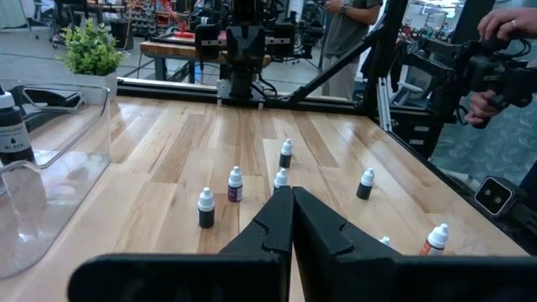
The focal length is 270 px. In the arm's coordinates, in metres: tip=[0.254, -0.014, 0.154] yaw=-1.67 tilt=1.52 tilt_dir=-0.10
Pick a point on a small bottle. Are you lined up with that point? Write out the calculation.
Small bottle: at (236, 174)
Spot straight below the gripper: below the image
Gap right in the image ≈ -0.047 m
Gap up in the image ≈ 0.220 m
Image right, in the arm's axes = (cos(yaw), sin(yaw)) = (cos(-1.67), sin(-1.67)) = (-0.099, -0.995)
Image up, in the arm's axes = (-sin(yaw), cos(yaw)) = (0.995, -0.099)
Move = gap right × image right + gap up × image up = -0.047 × (-0.099, -0.995) + 0.220 × (0.995, -0.099) = (0.224, 0.025) m
New position = tip + move = (0.254, -0.014) + (0.224, 0.025) = (0.478, 0.011) m
Length of the move = √(0.224² + 0.025²) = 0.225 m
Lined up (within 0.02 m)? 0.225 ≥ 0.02, so no
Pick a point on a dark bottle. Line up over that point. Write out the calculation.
Dark bottle: at (15, 148)
Spot straight below the gripper: below the image
Gap right in the image ≈ -0.346 m
Gap up in the image ≈ 0.240 m
Image right, in the arm's axes = (cos(yaw), sin(yaw)) = (cos(-1.67), sin(-1.67)) = (-0.099, -0.995)
Image up, in the arm's axes = (-sin(yaw), cos(yaw)) = (0.995, -0.099)
Move = gap right × image right + gap up × image up = -0.346 × (-0.099, -0.995) + 0.240 × (0.995, -0.099) = (0.273, 0.321) m
New position = tip + move = (0.254, -0.014) + (0.273, 0.321) = (0.527, 0.307) m
Length of the move = √(0.273² + 0.321²) = 0.421 m
Already lined up (within 0.02 m)? 0.421 ≥ 0.02, so no
